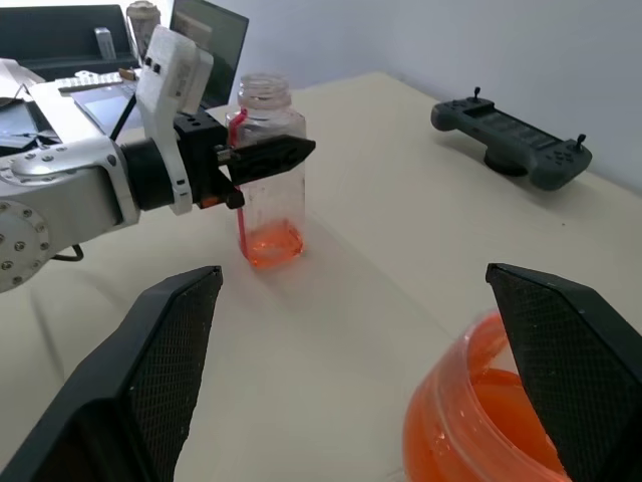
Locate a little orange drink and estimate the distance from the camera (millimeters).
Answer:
(272, 244), 363 millimeters

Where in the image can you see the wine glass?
[456, 407]

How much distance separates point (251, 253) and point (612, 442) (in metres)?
0.32

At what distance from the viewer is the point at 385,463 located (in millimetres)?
251

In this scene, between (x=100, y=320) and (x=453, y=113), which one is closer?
(x=100, y=320)

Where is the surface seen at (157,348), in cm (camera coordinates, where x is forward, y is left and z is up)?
(6.6, 2.7, -1.8)

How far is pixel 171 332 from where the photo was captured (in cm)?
7.1

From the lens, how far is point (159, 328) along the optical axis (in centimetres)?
6.7

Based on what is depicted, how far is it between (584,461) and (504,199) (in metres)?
0.47

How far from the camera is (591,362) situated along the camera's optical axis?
66 millimetres

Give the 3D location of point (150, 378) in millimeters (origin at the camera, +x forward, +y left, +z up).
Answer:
(63, 27, -22)

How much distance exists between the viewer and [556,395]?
75mm

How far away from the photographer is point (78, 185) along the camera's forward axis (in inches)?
9.68

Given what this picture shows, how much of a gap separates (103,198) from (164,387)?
0.23 meters

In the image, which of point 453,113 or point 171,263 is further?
point 453,113

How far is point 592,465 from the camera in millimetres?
66

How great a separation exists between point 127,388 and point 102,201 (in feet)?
0.79

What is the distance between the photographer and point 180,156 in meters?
0.27

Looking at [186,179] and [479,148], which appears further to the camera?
[479,148]
